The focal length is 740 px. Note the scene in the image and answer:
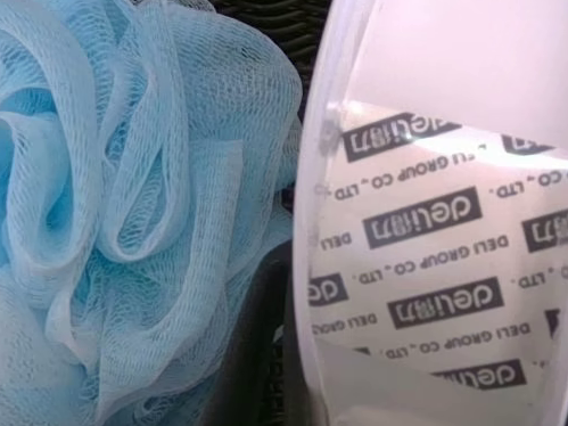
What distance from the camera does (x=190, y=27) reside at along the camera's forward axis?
0.183 metres

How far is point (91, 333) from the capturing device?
0.495ft

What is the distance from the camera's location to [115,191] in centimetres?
15.5

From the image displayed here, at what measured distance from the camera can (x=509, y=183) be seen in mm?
79

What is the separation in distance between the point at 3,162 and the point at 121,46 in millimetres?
38

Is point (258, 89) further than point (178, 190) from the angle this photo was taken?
Yes

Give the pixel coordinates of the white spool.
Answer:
[455,215]

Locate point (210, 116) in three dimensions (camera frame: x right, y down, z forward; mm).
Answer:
(-17, -22, 176)

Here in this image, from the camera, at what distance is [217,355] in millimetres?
170

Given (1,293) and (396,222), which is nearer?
(396,222)

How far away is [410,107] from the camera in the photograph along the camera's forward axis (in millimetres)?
83

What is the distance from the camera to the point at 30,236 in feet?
0.473

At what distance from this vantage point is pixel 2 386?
0.467 feet

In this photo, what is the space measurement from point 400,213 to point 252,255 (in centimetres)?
9.3

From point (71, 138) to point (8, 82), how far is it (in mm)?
16

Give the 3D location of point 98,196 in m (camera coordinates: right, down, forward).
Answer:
(-0.037, -0.003, 0.151)

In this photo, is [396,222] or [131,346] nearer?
[396,222]
